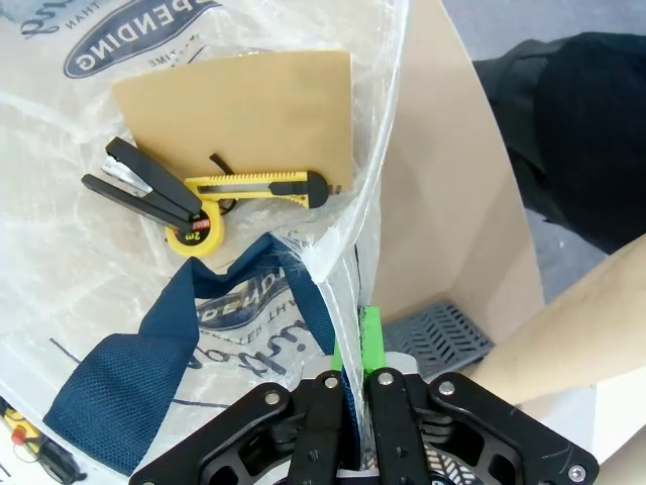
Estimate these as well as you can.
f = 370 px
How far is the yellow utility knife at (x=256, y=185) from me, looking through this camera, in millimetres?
335 millimetres
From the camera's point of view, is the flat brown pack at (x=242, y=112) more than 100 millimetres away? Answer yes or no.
yes
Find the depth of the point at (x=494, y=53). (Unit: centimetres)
100.2 centimetres
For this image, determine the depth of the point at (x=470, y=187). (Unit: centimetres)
39.0 centimetres
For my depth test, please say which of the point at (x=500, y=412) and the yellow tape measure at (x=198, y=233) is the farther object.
the yellow tape measure at (x=198, y=233)
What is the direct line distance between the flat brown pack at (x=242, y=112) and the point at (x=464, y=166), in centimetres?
24.5 centimetres
